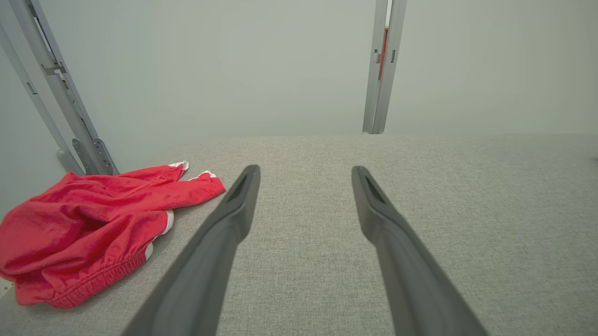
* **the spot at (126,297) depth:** 19.9 cm
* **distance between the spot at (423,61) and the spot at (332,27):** 28.9 cm
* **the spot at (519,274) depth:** 19.8 cm
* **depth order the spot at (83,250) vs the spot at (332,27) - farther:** the spot at (332,27)
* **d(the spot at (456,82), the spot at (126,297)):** 88.5 cm
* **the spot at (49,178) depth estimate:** 68.6 cm
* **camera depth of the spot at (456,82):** 68.7 cm
